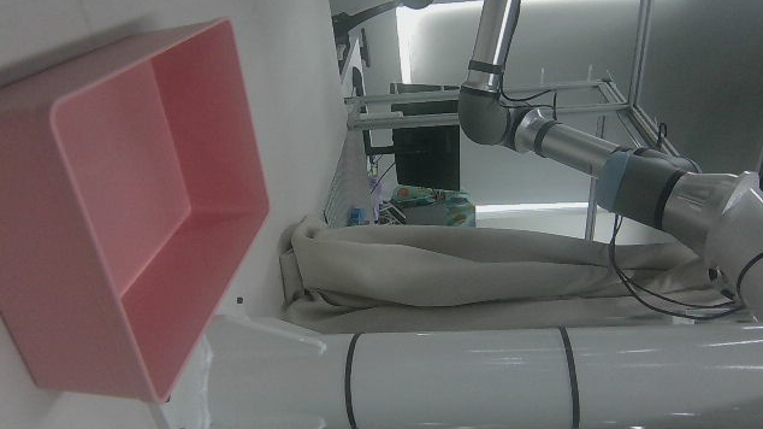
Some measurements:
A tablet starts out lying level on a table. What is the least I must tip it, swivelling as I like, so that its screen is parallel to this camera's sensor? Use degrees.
83
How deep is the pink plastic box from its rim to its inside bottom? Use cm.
9.9
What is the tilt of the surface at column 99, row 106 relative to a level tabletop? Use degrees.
1
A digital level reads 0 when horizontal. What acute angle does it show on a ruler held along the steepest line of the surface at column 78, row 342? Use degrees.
88
